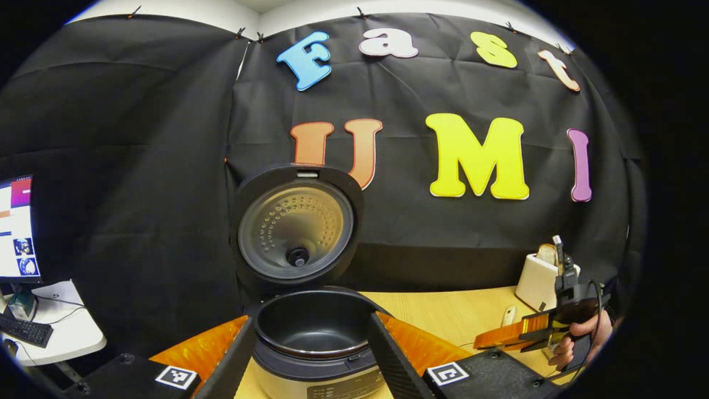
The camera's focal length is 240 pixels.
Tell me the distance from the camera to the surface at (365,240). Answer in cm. around 66.4 cm
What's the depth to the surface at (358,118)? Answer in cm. around 72.5 cm
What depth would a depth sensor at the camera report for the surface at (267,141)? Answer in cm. around 77.2 cm
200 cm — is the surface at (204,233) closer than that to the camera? yes
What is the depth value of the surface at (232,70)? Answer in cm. around 78.0 cm
